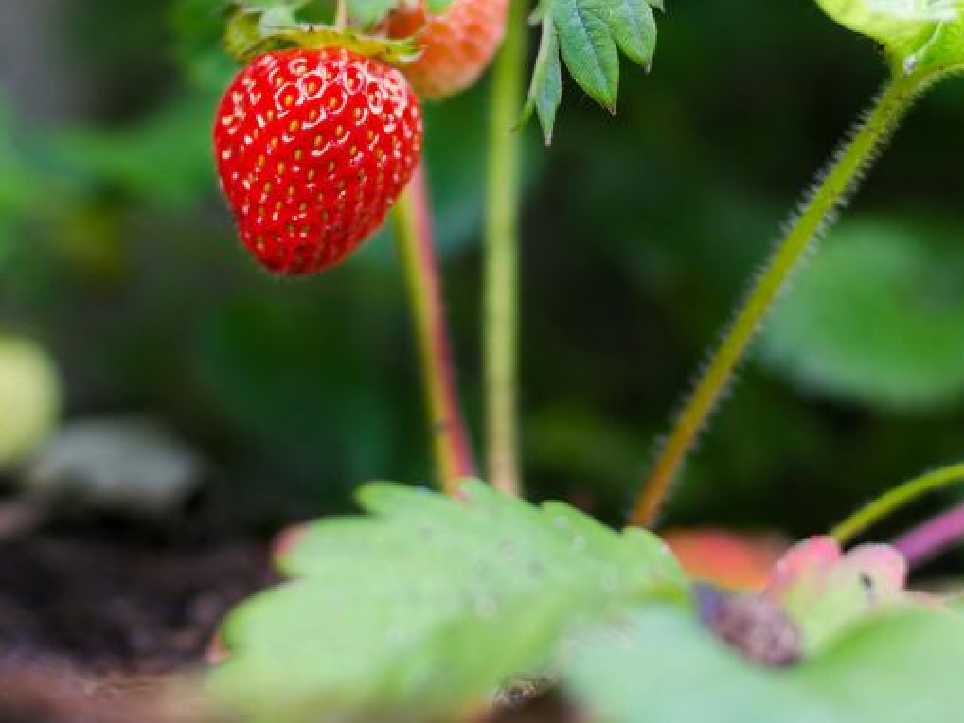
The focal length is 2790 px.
**Question:** From the camera's point of view, which is nearer: the ripe red strawberry seen at <313, 154> or the red stem seen at <432, 335>?
**Answer:** The ripe red strawberry.

**Question:** What gripper opening do I need for the ripe red strawberry seen at <313, 154> in centimeters?
**Answer:** About 2.2cm.

**Question:** what's the real distance the red stem seen at <432, 335> to the ripe red strawberry seen at <313, 154>
I need it in centimeters.
**Answer:** About 7.2cm.

